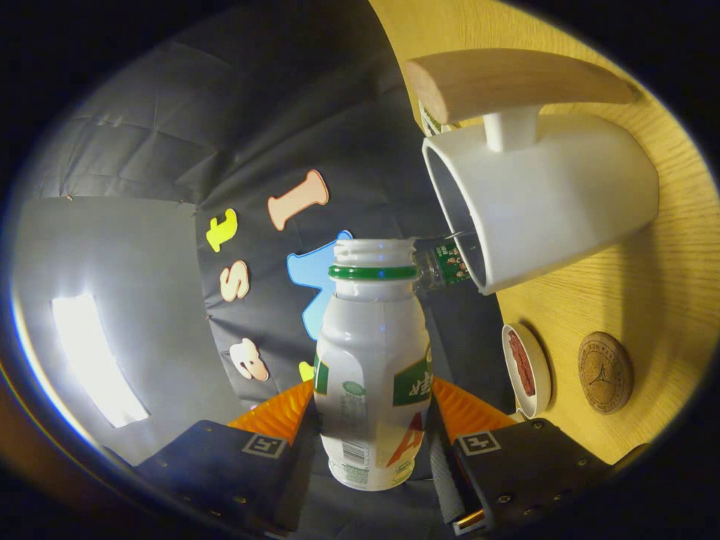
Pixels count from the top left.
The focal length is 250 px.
whats closer to the camera the point at (268,292) or the white cup seen at (549,203)
Tell me briefly.
Going with the white cup seen at (549,203).
Give the 3D distance separating the juice bottle seen at (373,360) and the white cup seen at (549,203). Tell me briefly.
Around 9.5 centimeters.
Estimate depth: the point at (286,370). Answer in a sentence.
It's roughly 94.1 centimeters from the lens.
farther from camera: the point at (550,408) than the point at (350,300)?
Yes.
Which one is farther, camera-wise: the point at (317,392) or the point at (248,287)? Answer in a sentence.
The point at (248,287), it's more distant.
